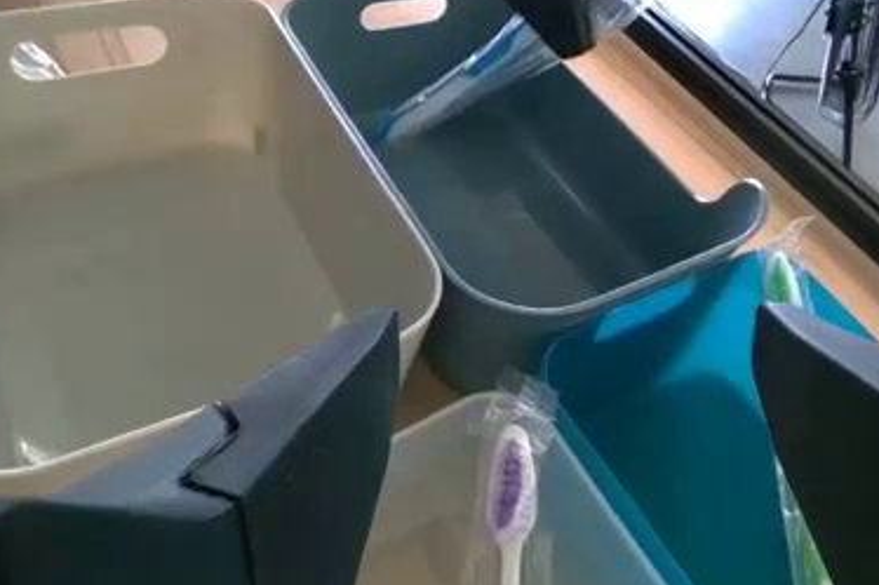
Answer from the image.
Is the toothbrush at x=511, y=482 to the gripper's left or to its right?
Left
Tool tip moves 10 centimeters along its heading. Still short of the grey-blue bin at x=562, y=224 afterwards? (yes/no)
Yes
3 centimeters forward along the gripper axis — would that still leave it short of the toothbrush at x=511, y=482? (yes/no)
Yes
Give the up/down error between the gripper's forward axis and the toothbrush at x=511, y=482, measured in the wrist camera view. Measure in cm. A rough figure will do.
Down 9 centimeters
